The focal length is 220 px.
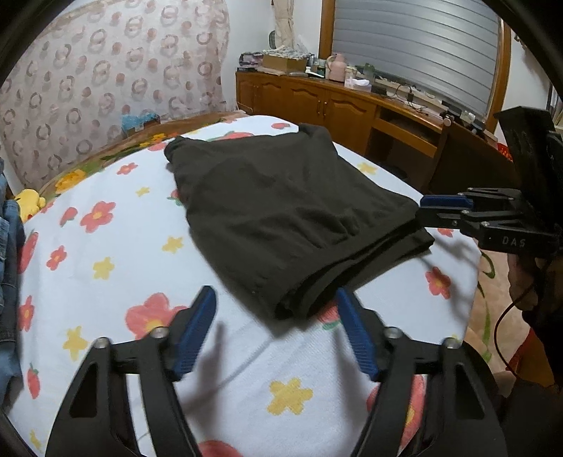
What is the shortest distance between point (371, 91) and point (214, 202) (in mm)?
1496

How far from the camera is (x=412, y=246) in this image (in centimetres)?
17.3

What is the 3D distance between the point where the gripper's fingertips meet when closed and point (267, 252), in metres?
0.029

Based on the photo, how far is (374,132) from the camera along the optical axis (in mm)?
1121

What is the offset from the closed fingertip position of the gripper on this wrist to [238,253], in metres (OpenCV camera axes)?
(-0.026, -0.023, 0.016)

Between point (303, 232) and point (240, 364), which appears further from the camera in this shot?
point (303, 232)

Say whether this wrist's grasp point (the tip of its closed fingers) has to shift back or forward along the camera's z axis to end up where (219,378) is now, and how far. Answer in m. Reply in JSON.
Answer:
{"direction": "back", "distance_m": 0.024}

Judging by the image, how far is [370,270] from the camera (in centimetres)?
16.2

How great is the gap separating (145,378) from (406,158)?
1.687 metres

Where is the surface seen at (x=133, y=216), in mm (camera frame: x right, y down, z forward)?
(-153, -22, 195)

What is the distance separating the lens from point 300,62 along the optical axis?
1341mm

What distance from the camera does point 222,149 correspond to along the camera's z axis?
0.890 ft

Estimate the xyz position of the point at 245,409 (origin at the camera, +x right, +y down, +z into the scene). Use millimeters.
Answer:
(-18, 99, 94)

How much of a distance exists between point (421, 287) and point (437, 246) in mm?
69

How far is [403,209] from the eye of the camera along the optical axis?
0.598 feet

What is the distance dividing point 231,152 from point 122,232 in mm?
169

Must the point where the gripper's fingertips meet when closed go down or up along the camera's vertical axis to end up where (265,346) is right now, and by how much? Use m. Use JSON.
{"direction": "down", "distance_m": 0.034}

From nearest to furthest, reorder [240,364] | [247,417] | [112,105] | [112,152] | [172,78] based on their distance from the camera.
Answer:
[247,417] < [240,364] < [112,152] < [112,105] < [172,78]

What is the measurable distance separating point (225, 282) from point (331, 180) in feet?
0.513

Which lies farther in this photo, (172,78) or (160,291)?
(172,78)

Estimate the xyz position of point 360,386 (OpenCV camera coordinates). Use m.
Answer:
(0.053, 0.094, 0.105)

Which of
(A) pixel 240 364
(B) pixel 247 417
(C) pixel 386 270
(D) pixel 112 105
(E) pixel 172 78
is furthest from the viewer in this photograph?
(E) pixel 172 78

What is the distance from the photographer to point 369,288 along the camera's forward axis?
155 mm

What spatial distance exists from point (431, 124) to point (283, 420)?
1.282 metres

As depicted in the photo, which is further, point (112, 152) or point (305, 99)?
point (305, 99)

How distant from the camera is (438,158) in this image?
62.7 cm

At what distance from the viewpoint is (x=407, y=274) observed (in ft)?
0.539
